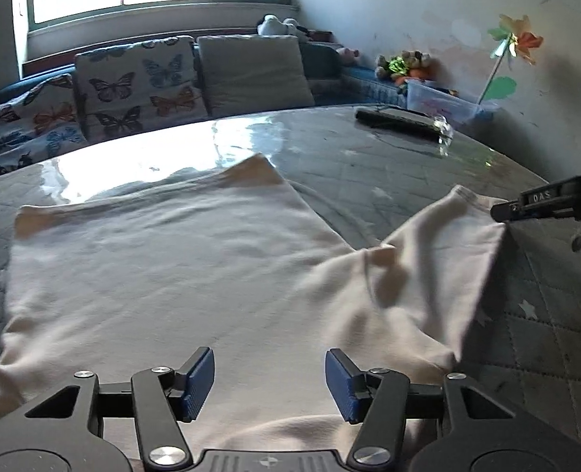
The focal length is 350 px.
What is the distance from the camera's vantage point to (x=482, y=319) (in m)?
0.236

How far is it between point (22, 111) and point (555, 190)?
72.09 inches

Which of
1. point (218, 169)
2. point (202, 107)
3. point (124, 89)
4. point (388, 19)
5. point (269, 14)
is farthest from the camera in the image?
point (269, 14)

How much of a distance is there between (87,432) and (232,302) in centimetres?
18.0

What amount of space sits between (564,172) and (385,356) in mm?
1625

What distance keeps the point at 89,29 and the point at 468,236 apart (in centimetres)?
256.3

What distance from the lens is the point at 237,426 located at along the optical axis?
0.519 ft

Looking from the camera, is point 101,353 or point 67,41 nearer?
point 101,353

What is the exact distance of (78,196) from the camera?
13.76 inches

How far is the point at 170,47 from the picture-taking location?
59.58 inches

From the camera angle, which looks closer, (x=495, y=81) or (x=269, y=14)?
(x=495, y=81)

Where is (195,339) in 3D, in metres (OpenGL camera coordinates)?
(-0.060, -0.064, -0.206)

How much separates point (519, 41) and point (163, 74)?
1.686 meters

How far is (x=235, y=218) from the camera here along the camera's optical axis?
0.324 meters

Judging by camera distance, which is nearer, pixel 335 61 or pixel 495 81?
pixel 495 81

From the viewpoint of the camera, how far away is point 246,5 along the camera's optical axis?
233.7 centimetres

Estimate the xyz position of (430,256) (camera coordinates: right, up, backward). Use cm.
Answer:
(12.0, -1.6, -28.3)

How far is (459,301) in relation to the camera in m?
0.240

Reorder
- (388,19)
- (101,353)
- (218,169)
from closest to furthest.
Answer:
1. (101,353)
2. (218,169)
3. (388,19)

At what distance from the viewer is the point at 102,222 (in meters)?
0.307

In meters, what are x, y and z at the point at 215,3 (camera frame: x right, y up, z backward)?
(-0.541, 1.816, -2.223)

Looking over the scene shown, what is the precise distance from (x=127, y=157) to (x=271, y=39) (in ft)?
5.574

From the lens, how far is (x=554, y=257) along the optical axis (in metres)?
0.317
